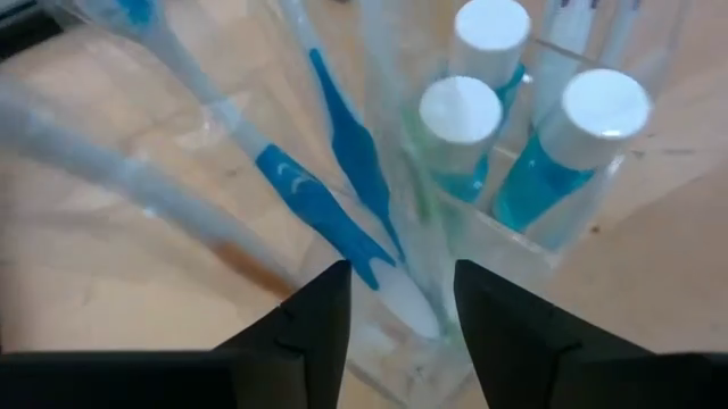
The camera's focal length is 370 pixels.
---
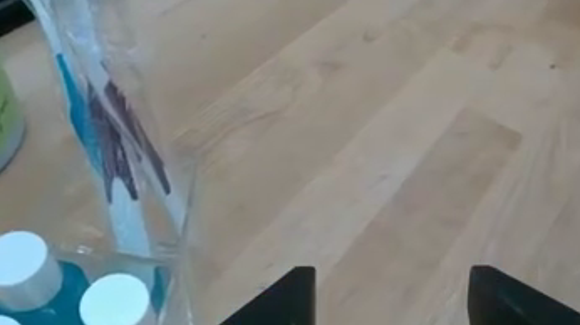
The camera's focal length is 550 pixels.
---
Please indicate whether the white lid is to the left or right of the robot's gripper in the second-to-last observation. right
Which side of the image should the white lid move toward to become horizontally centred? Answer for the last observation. right
